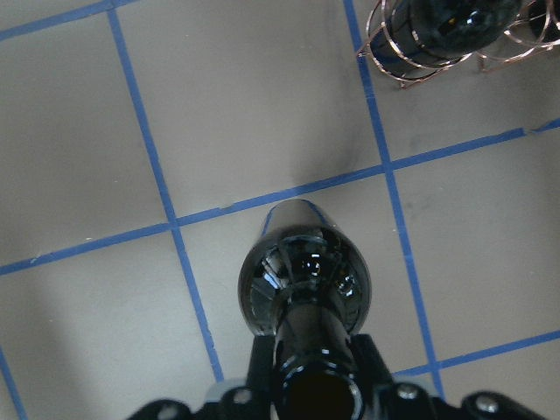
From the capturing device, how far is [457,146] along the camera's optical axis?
0.44 meters

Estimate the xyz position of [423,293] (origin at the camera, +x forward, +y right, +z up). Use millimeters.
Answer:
(460, 158, -98)

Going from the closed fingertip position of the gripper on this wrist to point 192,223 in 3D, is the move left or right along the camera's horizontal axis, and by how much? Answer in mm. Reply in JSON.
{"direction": "left", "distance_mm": 114}

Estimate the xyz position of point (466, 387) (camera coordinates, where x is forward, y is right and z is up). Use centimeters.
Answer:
(47.4, 21.4, -21.2)

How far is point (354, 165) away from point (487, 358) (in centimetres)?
27.5

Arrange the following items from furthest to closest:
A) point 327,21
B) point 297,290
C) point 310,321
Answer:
1. point 327,21
2. point 297,290
3. point 310,321

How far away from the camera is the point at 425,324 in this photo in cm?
46.5

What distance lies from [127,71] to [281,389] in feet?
1.31

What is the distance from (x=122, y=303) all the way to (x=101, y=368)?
0.08m

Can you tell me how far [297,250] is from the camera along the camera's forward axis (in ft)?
0.68

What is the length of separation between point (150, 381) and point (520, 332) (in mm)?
434

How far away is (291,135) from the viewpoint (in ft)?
1.44

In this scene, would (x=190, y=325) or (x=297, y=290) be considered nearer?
(x=297, y=290)

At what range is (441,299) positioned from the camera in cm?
46.1

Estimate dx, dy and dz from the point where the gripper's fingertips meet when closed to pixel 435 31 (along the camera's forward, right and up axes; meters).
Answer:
(0.118, 0.092, 0.181)

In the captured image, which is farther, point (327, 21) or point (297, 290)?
point (327, 21)

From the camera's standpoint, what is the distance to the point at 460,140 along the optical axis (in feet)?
1.44

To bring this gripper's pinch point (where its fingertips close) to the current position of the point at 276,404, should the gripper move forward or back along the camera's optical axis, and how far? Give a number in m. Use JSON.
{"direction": "back", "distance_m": 0.034}

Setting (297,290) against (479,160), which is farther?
(479,160)

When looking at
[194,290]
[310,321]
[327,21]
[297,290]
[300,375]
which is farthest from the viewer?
[194,290]

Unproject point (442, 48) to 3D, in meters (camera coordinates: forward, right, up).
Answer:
(0.288, 0.112, 0.113)

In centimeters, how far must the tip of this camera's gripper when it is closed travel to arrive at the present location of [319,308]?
2.0

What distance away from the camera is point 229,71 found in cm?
42.9

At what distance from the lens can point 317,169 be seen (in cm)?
44.2

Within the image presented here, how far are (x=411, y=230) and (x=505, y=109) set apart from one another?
164mm

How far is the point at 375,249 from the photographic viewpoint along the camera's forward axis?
45.4 cm

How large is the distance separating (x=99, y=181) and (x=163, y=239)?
0.09 m
